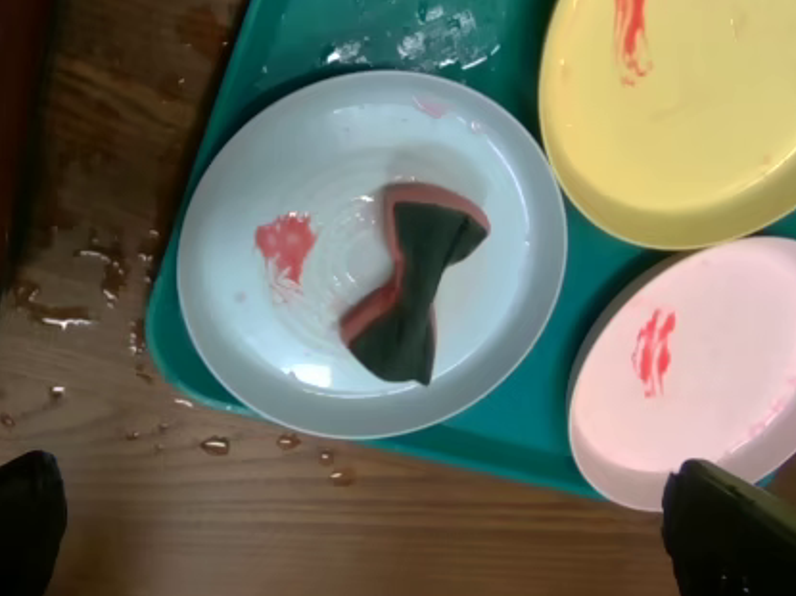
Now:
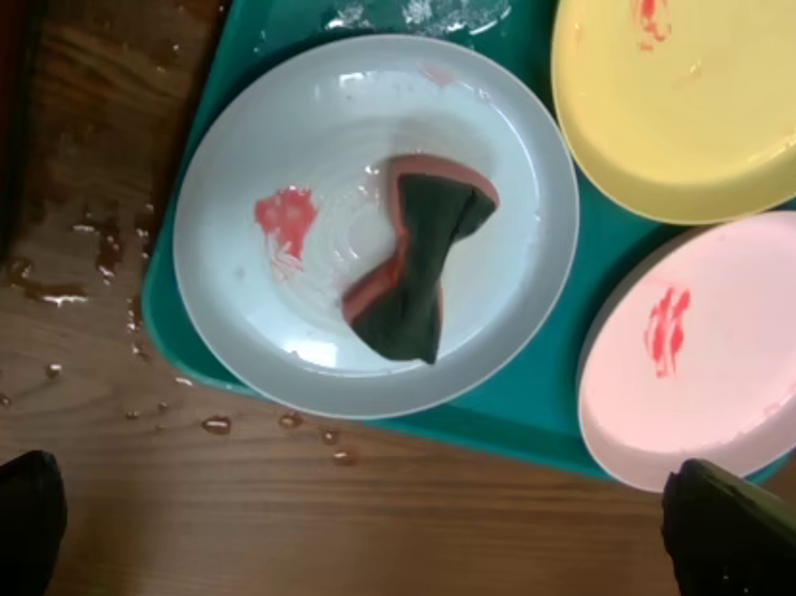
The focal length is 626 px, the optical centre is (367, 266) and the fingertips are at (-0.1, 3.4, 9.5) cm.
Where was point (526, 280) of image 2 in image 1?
[517, 304]
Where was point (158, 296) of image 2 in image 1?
[161, 318]
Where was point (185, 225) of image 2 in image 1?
[188, 250]
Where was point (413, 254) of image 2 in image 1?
[409, 278]
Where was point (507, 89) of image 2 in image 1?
[496, 121]
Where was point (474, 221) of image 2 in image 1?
[467, 246]
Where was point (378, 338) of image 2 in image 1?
[375, 359]
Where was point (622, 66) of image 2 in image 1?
[606, 99]
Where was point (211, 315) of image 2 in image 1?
[213, 337]
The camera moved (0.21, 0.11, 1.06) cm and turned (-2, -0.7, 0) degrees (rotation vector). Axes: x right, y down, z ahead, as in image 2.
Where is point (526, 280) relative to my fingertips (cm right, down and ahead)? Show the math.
Same point in image 1: (517, 304)
Lens distortion: small
With the camera's turn undone = (517, 304) rotated by (2, 0.7, 0) degrees = (525, 282)
Shift in y = 282 - 280 = 2 px, too small to triangulate
Depth: about 31.8 cm
Right of the camera = (x - centre x) * depth / focal length = (526 - 367) * 31.8 / 626 = 8.1 cm
Down from the camera = (y - centre y) * depth / focal length = (280 - 266) * 31.8 / 626 = 0.7 cm
Offset = (right, down, depth) - fingertips = (8.1, 0.7, 31.8) - (-0.1, 3.4, 9.5) = (8.2, -2.7, 22.3) cm
If I closed now, would that point be between the fingertips? no
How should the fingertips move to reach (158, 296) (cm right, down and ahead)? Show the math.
Same point in image 1: (161, 318)
Lens distortion: small
With the camera's turn undone = (161, 318) rotated by (2, 0.7, 0) degrees = (170, 296)
Shift in x = 170 - 158 = 12 px
Pixels from centre = 170 - 367 = -197 px
Depth = (focal length * move right - pixels from centre * move ahead) / shift = (626 * 0.21 - (-197) * 1.06) / 12 = (131.46 - (-208.82)) / 12 = 340.28 / 12 = 28.4 cm
Right of the camera = (x - centre x) * depth / focal length = (158 - 367) * 28.4 / 626 = -9.5 cm
Down from the camera = (y - centre y) * depth / focal length = (296 - 266) * 28.4 / 626 = 1.4 cm
Offset = (right, down, depth) - fingertips = (-9.5, 1.4, 28.4) - (-0.1, 3.4, 9.5) = (-9.4, -2.0, 18.9) cm
If I closed now, would that point be between the fingertips? no
